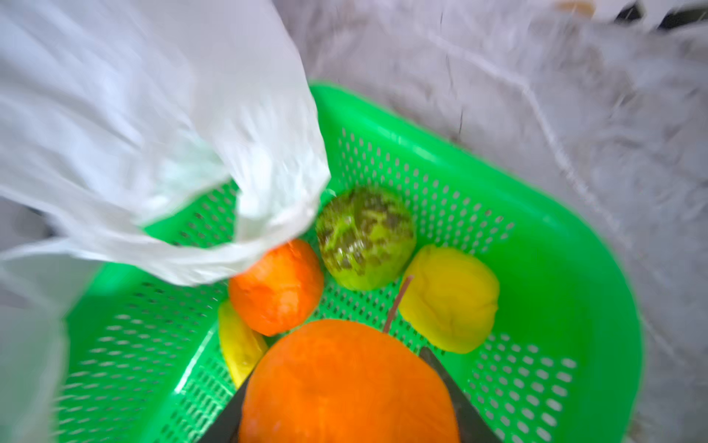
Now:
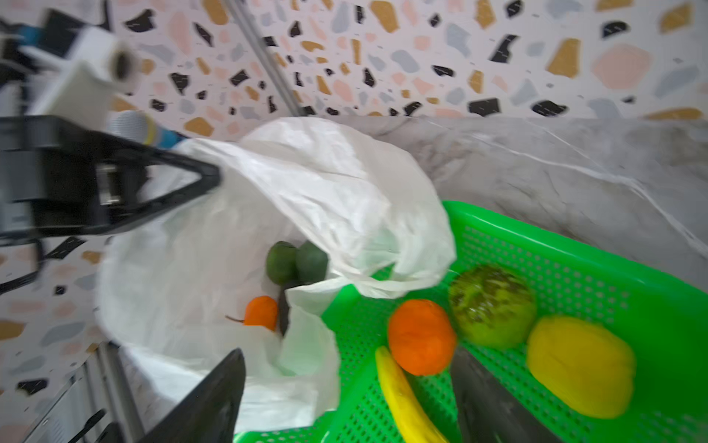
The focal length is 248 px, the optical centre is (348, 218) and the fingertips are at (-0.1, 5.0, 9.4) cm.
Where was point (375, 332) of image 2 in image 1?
[213, 293]
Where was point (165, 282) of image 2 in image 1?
out of view
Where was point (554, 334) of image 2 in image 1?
[429, 273]
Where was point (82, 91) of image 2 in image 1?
out of view
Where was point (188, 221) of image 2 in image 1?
out of view
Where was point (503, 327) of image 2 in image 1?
[375, 271]
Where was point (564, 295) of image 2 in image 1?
[445, 222]
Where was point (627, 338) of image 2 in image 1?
[494, 267]
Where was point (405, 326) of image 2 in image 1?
[252, 281]
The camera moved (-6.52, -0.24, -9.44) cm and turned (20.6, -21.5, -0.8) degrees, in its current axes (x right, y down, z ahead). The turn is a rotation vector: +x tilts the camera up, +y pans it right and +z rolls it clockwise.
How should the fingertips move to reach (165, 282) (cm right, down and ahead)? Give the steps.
Match in image 1: out of view, so can't triangulate
Depth ≈ 22.8 cm
Right of the camera ≈ -16.9 cm
Down from the camera ≈ 5.5 cm
From the fingertips = (right, down, depth) - fingertips = (-16.9, 5.5, 22.8) - (-0.1, 5.0, 9.4) = (-16.8, 0.5, 13.4) cm
Would the fingertips close on that exact spot? no
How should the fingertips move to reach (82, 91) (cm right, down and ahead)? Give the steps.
Match in image 1: out of view, so can't triangulate
Depth ≈ 17.8 cm
Right of the camera ≈ -19.2 cm
Down from the camera ≈ -8.6 cm
From the fingertips = (right, down, depth) - fingertips = (-19.2, -8.6, 17.8) - (-0.1, 5.0, 9.4) = (-19.1, -13.6, 8.4) cm
Would the fingertips close on that exact spot? no
